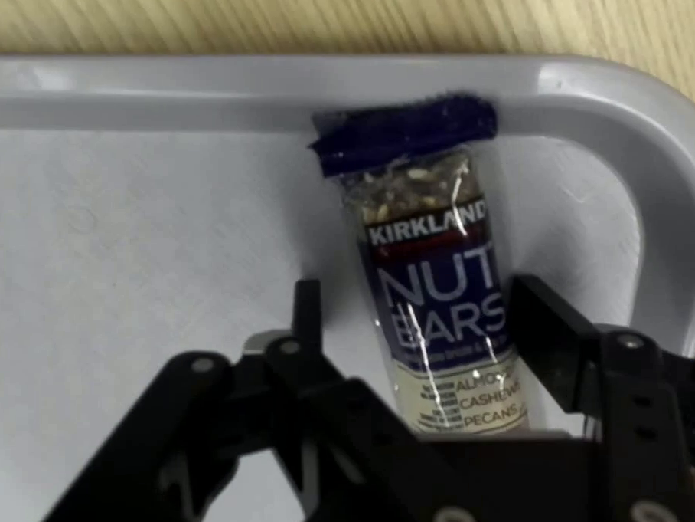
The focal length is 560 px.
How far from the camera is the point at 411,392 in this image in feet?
0.54

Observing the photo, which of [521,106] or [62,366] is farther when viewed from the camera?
[62,366]

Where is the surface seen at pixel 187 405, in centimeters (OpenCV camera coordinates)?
(-2.9, 2.6, 10.1)

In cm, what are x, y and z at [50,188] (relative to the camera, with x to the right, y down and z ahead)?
(-8.8, -2.1, 15.9)

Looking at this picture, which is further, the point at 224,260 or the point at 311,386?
the point at 224,260

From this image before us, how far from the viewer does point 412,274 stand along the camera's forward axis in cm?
14.6

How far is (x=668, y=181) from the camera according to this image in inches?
5.63

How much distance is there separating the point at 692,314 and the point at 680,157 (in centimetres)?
4.3

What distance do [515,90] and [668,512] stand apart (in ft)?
0.31

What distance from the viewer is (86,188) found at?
159mm

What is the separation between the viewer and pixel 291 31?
14.6 centimetres

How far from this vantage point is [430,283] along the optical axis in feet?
0.48

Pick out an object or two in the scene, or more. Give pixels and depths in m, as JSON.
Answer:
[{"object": "grey tray", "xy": [50, 303], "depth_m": 0.173}, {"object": "dark blue wrapped nut bar", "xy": [440, 303], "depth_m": 0.149}]

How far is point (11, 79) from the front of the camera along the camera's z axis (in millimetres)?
133

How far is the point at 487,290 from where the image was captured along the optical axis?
149 millimetres

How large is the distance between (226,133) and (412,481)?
0.11 m

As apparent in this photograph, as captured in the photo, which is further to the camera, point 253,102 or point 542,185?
point 542,185

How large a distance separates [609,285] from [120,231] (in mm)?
145
